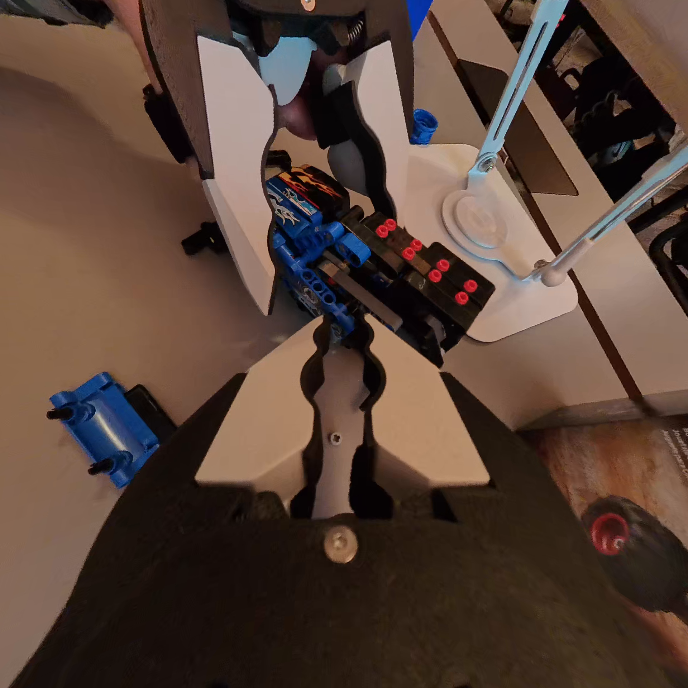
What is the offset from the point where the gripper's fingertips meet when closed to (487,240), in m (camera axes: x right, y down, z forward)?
(0.138, -0.085, 0.126)

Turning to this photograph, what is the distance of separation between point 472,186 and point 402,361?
11.76 inches

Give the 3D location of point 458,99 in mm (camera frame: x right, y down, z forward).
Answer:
(153, -327, 386)

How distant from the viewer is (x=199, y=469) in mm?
65

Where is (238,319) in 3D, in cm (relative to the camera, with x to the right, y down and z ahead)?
(-7.1, -1.6, 19.4)

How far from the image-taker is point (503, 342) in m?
0.254

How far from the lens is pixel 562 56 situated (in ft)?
6.332

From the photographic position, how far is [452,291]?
13.6cm

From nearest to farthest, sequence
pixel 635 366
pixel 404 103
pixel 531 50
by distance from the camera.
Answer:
pixel 404 103, pixel 531 50, pixel 635 366

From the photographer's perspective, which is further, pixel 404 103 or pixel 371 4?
pixel 404 103

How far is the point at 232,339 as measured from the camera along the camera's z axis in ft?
0.617

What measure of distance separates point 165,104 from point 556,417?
0.287 meters

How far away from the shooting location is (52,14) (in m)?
0.156

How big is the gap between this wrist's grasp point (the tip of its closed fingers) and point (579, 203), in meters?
0.418

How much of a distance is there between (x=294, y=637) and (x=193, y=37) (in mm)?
155

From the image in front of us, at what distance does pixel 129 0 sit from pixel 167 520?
0.585 feet

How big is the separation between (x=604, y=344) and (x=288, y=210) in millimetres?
330

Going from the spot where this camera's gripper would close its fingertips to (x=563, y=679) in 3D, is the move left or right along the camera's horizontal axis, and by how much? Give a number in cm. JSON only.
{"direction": "right", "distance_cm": 2.8}

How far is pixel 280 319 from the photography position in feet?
0.663

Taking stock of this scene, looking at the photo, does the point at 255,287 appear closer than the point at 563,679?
No

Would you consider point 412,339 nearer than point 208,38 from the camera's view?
No

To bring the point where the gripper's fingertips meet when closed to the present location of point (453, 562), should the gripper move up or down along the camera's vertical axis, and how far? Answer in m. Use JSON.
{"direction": "down", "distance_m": 0.051}

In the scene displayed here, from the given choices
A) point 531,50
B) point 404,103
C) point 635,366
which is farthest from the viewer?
point 635,366

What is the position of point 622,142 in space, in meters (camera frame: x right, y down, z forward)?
(1.603, -1.160, 1.659)

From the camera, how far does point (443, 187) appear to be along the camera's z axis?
0.302 m

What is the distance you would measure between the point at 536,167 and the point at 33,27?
0.522m

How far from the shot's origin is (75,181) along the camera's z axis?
19.5 centimetres
